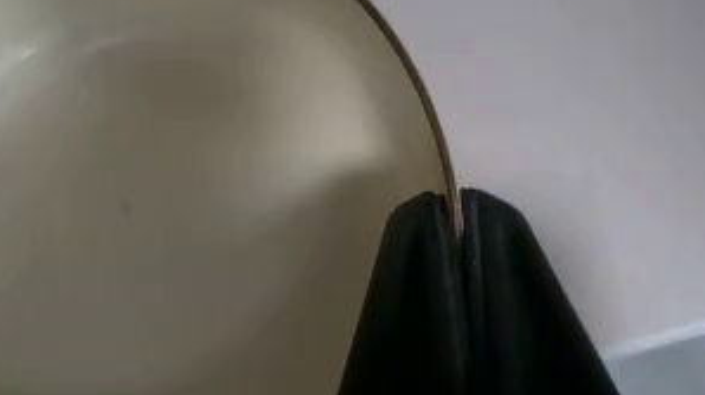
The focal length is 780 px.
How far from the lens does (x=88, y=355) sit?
6.36 inches

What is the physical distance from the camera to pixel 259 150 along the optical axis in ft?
0.515

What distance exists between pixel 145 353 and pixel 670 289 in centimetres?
10.6

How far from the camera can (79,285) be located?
0.164 metres

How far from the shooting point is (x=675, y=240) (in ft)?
0.487

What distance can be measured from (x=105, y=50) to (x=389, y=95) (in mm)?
65

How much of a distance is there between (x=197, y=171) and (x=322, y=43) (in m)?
0.037

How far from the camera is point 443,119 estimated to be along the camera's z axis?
165 millimetres

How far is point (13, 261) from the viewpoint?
0.168m

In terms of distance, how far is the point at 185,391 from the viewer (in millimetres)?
156

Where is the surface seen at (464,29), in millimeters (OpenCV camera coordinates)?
(25, -36, 168)

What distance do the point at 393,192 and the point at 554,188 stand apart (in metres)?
0.035

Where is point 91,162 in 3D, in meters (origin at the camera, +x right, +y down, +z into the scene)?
(-0.054, -0.007, 0.167)

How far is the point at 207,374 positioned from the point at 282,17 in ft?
0.236

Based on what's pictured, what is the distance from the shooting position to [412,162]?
0.461ft

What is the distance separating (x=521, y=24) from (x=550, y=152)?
0.029 metres

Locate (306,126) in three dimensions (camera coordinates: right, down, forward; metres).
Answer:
(-0.009, -0.014, 0.153)

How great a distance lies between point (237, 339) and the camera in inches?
6.10
